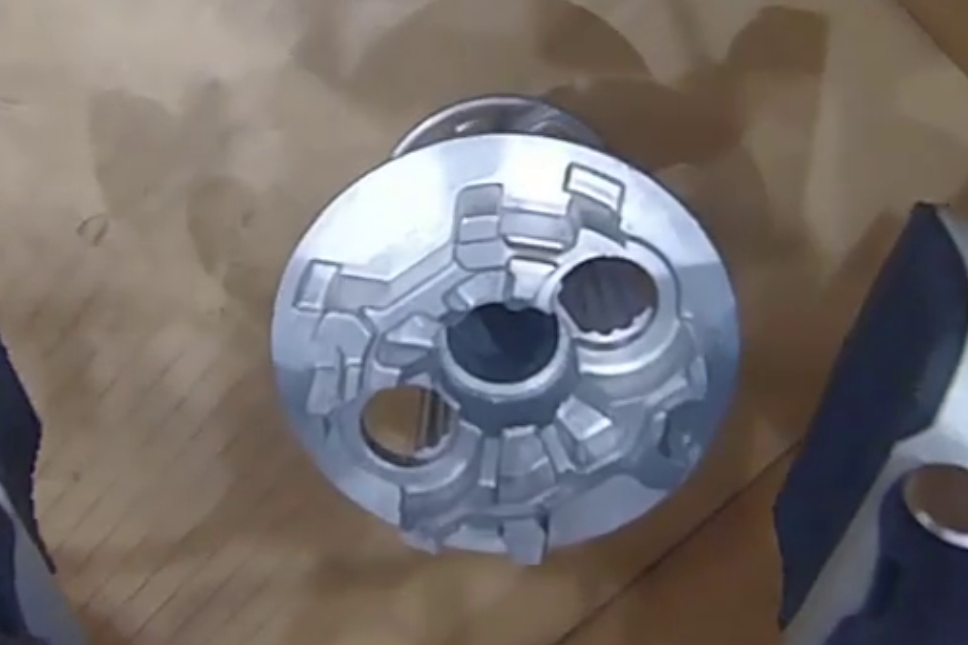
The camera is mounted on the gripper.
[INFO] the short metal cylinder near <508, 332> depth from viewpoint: 0.11m
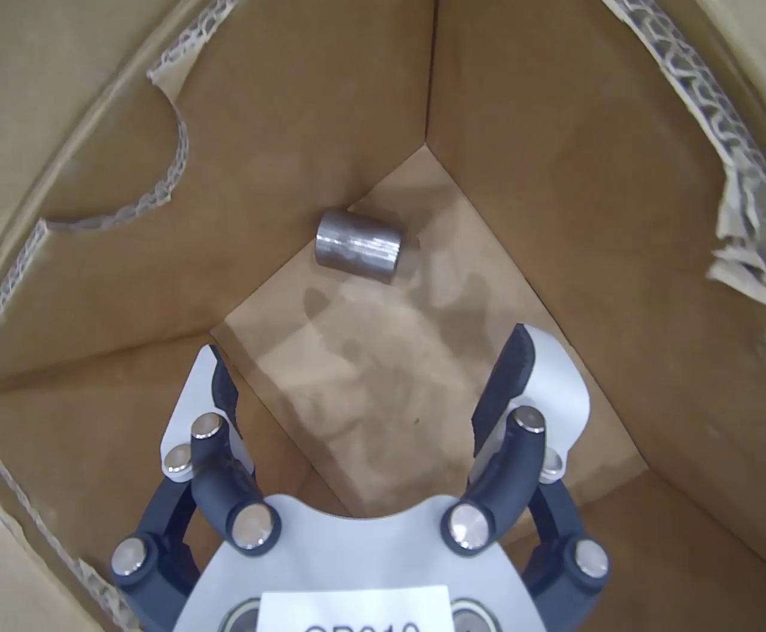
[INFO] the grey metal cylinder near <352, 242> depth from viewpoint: 0.18m
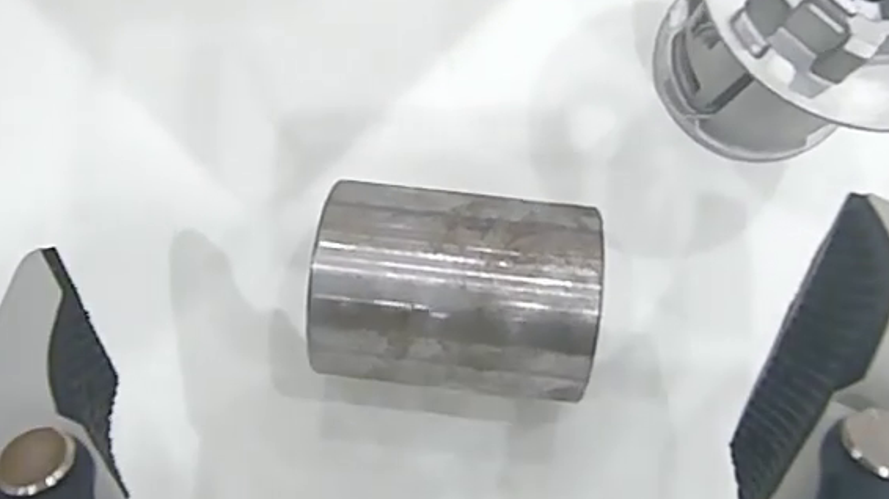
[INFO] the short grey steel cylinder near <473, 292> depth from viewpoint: 0.13m
